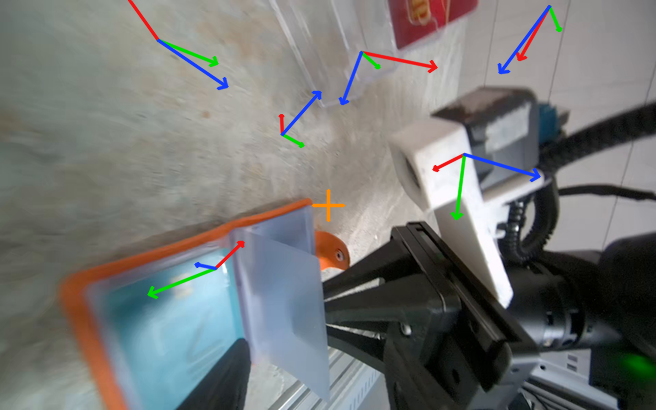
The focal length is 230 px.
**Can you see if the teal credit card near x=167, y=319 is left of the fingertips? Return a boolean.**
true

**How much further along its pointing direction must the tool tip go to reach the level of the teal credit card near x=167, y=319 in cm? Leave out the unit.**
2.0

